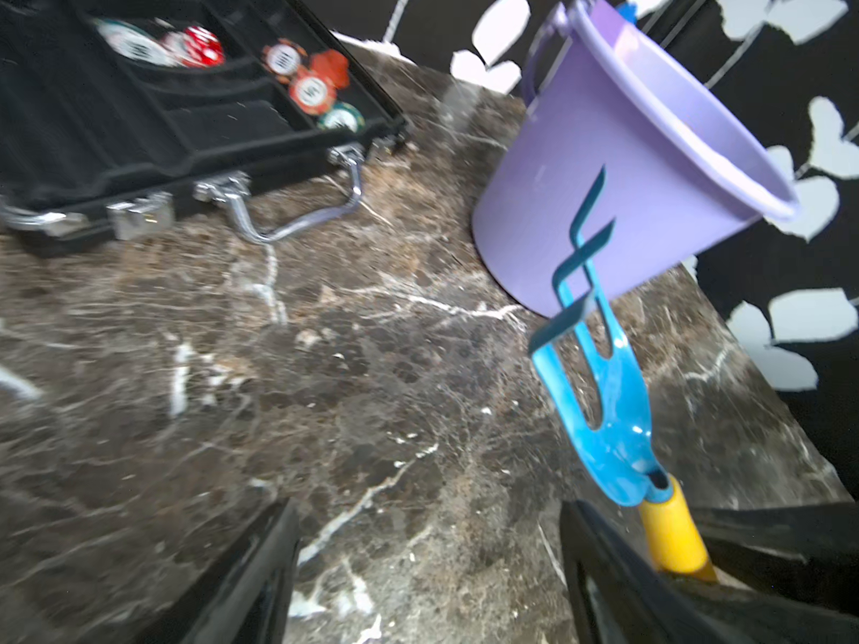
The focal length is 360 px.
Which half of the photo could you skip when looking for the lilac bucket @ (620, 112), left or right?
a) right
b) left
=> b) left
Taking max over x of the image's centre point and the lilac bucket @ (620, 112), which would be picked, the object or the centre?
a) the centre
b) the object
=> b) the object
